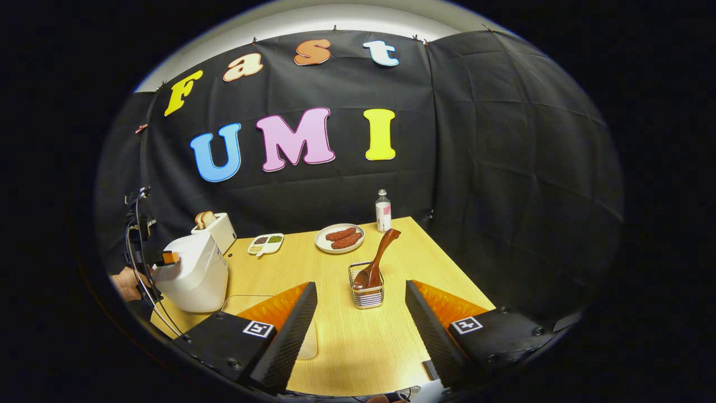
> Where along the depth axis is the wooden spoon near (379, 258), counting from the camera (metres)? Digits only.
0.405
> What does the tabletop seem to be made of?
It looks like light-coloured wood or a wood-effect board.
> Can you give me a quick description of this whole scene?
A two-jawed gripper reaches over a light wooden table set with kitchen-like items, including a plate of reddish-brown food, a small divided dish, a bottle, a toaster and a wire holder with a spoon in it. Behind the table hangs a black cloth with colourful letters spelling "Fast UMI". A rounded white appliance stands on the left, with a hand near it.
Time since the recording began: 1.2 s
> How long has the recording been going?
1.2 seconds
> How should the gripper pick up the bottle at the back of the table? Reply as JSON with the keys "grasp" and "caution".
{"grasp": "close the jaws around the sides of the body and lift straight up", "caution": "squeeze gently and keep it upright so it doesn't tip over"}
